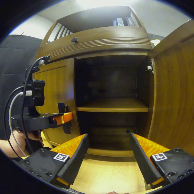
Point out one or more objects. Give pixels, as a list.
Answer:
- top shelf [91, 18]

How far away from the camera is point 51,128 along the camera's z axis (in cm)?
38.3

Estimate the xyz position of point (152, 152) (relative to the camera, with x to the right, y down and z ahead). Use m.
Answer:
(0.062, 0.076, 0.066)

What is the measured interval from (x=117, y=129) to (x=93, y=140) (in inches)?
8.37

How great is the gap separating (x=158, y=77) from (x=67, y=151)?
27.1 centimetres

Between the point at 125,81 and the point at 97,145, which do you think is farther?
the point at 125,81

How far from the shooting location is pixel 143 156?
0.063m

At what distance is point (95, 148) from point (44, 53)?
0.618 m

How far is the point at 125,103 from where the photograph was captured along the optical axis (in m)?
0.366

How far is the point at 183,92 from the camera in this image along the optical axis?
0.089 meters

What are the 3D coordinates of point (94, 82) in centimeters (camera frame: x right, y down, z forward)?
(-1.8, -11.7, 60.3)

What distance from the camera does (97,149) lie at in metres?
0.389

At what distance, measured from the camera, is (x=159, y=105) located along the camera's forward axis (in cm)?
18.6

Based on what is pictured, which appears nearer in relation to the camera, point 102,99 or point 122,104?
point 122,104

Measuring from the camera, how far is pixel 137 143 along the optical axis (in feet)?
0.316

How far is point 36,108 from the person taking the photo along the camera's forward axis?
1.254 ft

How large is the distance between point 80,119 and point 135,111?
0.741 ft
